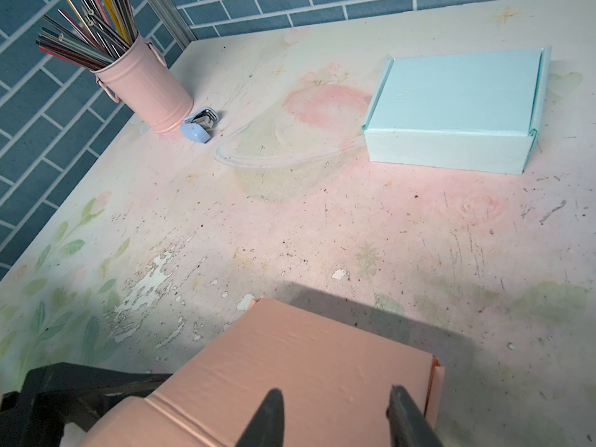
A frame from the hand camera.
Q: need width of the light blue box
[cm] Just the number.
A: 15.4
Q: Which of these two is further from the camera: the light blue box, the pink bucket?
A: pink bucket
Q: How far is the light blue box seen at [454, 114] away from the pink bucket seen at [139, 78] in cm? Just the number.
A: 46.7
